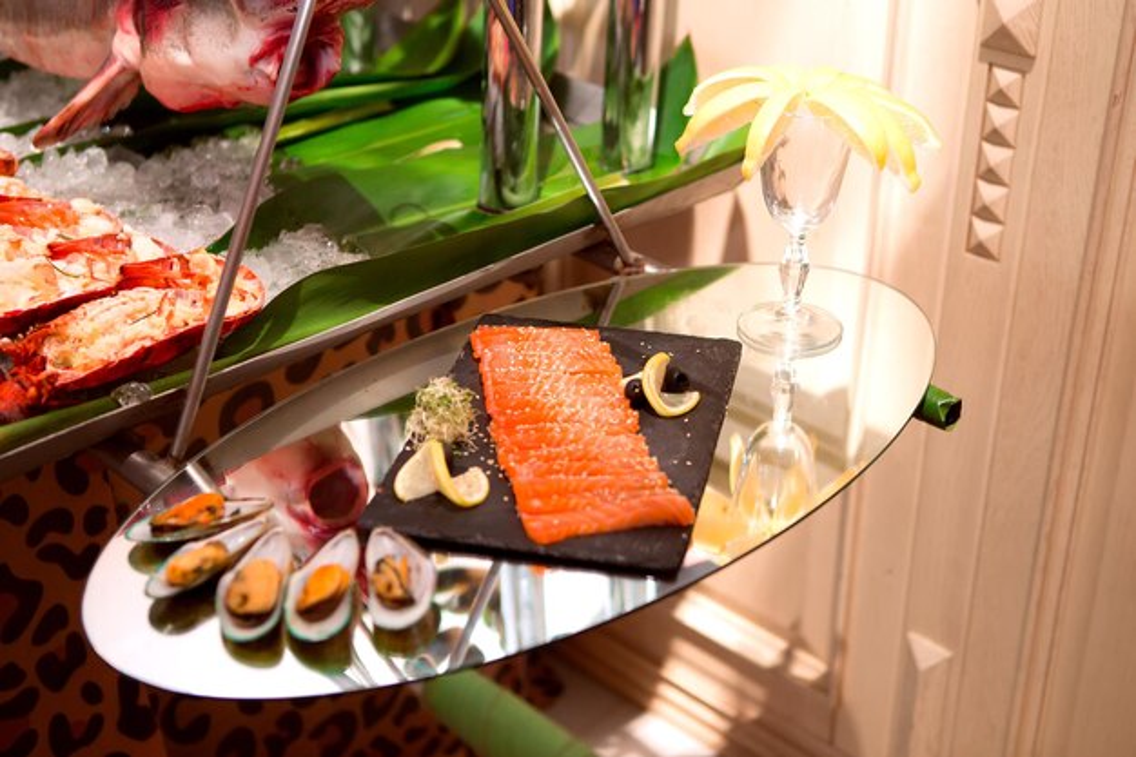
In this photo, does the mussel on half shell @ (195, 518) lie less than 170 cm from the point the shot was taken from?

yes

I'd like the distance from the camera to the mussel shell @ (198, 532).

It's 130.7 cm away.

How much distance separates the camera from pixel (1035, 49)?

Estimated at 170.4 cm.

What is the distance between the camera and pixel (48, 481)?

About 172.4 cm from the camera.

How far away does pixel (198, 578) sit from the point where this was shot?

Its depth is about 126.7 cm.

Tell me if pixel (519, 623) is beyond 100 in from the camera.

no

